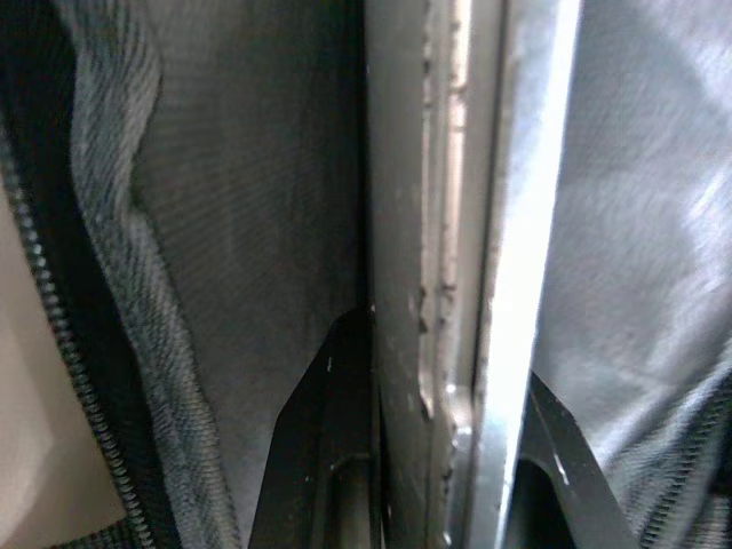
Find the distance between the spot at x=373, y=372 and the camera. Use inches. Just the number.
2.8
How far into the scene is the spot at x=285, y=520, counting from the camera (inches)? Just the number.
2.2
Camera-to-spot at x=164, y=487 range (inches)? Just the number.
3.2
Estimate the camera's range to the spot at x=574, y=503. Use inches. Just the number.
2.3
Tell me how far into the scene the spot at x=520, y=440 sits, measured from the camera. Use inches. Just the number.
2.5
